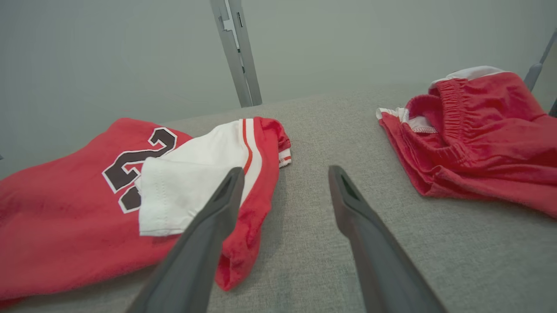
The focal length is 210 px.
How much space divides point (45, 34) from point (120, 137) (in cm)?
62.6

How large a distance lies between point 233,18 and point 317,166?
1.751 feet

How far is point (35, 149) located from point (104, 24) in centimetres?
58.7

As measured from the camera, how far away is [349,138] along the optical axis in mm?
266

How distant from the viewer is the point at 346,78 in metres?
0.68

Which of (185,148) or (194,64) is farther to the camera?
(194,64)

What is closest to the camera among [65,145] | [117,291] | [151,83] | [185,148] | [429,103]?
[117,291]

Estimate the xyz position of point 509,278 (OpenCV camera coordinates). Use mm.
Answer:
(156, 82, 132)

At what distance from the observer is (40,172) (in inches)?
8.64

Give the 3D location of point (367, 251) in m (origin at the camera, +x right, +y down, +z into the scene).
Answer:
(0.028, 0.030, 0.067)

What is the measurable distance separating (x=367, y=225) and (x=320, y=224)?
0.365 feet

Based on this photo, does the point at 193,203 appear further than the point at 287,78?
No

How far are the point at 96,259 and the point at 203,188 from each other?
0.10m

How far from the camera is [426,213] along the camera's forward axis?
0.17 metres

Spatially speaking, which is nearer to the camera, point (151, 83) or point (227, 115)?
point (227, 115)

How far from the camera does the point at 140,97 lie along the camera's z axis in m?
0.67

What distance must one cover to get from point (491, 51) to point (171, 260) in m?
0.99

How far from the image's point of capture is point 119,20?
21.51 inches

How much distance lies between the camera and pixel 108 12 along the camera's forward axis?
1.748 ft

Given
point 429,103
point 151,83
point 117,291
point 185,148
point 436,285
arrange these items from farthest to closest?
1. point 151,83
2. point 429,103
3. point 185,148
4. point 117,291
5. point 436,285

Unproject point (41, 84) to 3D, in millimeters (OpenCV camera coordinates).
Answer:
(-725, -222, 623)

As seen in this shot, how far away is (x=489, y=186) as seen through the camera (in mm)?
162

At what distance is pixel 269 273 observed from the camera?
0.513 feet
